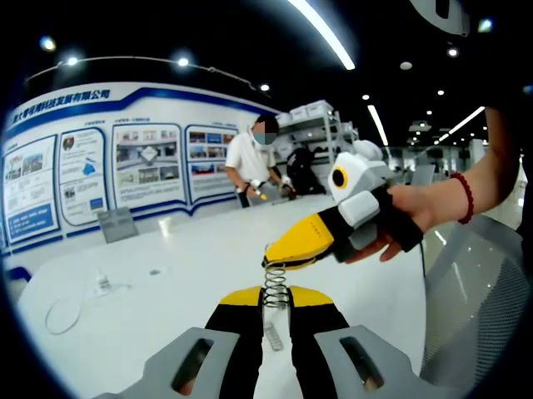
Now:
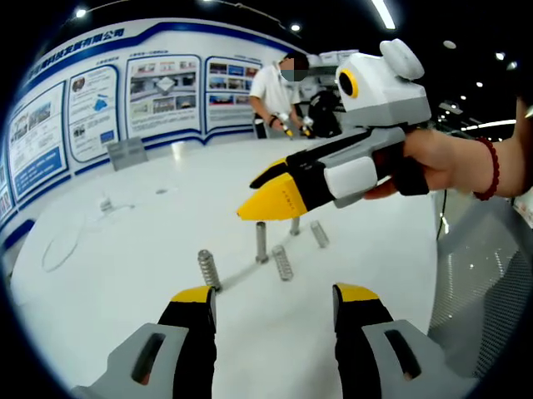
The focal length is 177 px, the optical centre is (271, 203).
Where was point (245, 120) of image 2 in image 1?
[227, 188]
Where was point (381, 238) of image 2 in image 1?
[364, 295]
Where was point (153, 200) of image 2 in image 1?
[148, 281]
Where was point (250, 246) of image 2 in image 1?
hidden
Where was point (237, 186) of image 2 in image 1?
[225, 265]
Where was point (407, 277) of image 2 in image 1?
[393, 323]
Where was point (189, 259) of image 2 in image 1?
hidden
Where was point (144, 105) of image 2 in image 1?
[130, 174]
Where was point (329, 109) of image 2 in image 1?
[306, 165]
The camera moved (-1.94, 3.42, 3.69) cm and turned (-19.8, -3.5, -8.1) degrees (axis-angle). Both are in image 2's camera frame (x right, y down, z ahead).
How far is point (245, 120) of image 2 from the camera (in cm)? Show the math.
Same point in image 1: (227, 188)
Lens distortion: too large to triangulate
Depth by eye ~ 246.5 cm
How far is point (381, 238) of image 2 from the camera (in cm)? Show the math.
Same point in image 1: (364, 295)
Lens distortion: too large to triangulate
Depth by eye ~ 25.9 cm
